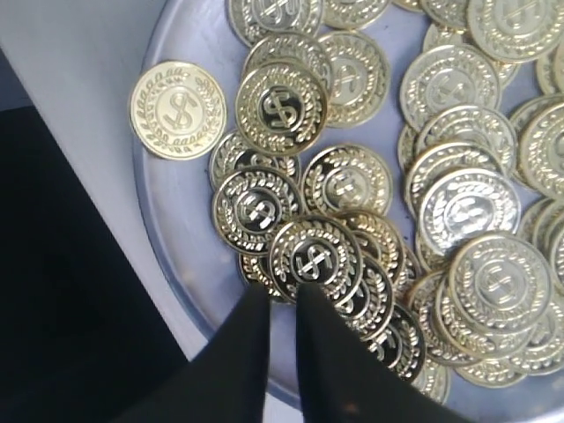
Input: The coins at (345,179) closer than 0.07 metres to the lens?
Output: no
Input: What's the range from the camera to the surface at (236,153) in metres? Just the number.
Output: 0.157
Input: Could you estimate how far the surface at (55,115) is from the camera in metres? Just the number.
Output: 0.169
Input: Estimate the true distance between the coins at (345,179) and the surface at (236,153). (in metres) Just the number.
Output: 0.040
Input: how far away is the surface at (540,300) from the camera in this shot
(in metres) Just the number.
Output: 0.145
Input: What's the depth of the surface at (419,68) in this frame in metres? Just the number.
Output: 0.149
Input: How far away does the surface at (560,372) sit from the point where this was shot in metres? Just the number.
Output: 0.149
